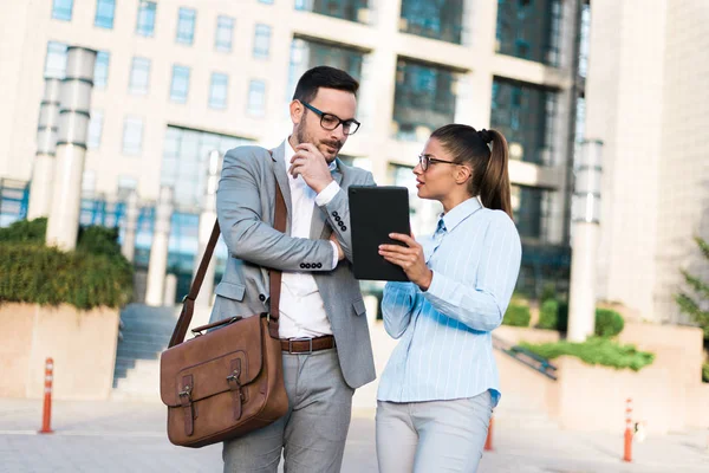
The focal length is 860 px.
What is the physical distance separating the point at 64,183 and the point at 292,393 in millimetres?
12759

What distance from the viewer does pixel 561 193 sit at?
138 feet

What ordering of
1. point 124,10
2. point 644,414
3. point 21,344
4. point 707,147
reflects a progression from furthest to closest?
point 124,10 → point 707,147 → point 644,414 → point 21,344

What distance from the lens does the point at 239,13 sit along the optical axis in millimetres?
36906

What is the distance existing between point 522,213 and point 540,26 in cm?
937

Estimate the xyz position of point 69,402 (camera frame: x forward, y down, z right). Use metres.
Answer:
(13.00, 2.51, -4.32)

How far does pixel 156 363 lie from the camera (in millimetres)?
16047

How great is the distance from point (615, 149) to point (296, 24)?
578 inches

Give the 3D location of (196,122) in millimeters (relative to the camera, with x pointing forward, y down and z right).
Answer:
(36656, -4870, -6738)

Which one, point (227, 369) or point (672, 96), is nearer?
point (227, 369)

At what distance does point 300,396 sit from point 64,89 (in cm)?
1351

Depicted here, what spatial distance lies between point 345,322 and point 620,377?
14849 mm

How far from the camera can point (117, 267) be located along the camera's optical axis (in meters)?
14.0

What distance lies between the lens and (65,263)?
13.5m

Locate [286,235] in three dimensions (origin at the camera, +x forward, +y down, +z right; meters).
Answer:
(3.14, 0.00, -0.25)

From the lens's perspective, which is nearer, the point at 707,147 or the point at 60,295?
the point at 60,295

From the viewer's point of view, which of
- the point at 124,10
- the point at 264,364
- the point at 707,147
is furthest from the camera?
the point at 124,10

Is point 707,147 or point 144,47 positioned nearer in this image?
point 707,147

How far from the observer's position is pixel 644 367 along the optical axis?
1717 centimetres

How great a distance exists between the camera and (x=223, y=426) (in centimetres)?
300

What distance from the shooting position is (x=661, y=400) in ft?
57.3

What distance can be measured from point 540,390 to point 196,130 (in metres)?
23.6

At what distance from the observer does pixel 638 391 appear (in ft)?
56.2
